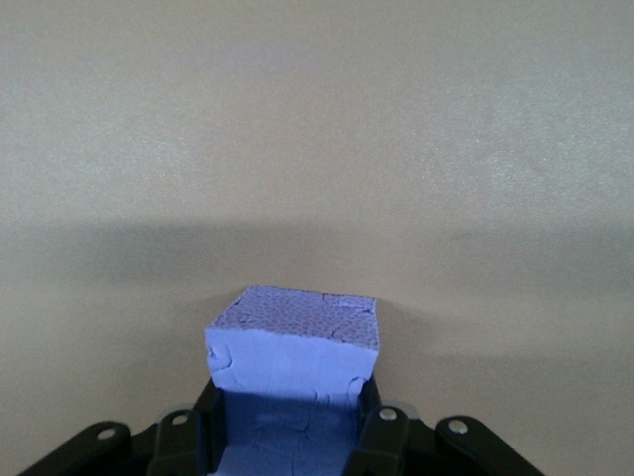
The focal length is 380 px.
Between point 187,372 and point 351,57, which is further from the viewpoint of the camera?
point 187,372

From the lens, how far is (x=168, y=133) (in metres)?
0.19

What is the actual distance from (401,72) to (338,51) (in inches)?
1.21

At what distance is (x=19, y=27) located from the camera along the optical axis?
18.8cm

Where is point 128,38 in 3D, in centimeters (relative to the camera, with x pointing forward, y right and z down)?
(18.3, -9.2, -9.7)

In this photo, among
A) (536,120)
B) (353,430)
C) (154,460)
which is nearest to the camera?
(154,460)

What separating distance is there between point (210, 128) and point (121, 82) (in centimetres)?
5.0

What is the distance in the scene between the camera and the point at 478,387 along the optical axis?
0.600ft

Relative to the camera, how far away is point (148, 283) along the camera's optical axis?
0.638 ft

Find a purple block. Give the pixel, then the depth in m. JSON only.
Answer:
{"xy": [292, 343], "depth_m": 0.128}

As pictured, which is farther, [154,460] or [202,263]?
[202,263]

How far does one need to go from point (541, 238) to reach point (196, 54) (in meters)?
0.18

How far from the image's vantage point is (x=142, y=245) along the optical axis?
193 mm

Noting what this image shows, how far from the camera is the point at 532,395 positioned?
0.593 ft

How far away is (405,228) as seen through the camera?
180 millimetres

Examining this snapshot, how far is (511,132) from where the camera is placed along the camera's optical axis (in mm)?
171

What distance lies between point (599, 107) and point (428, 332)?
0.412 ft

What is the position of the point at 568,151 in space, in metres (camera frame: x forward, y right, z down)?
(0.170, 0.111, -0.039)
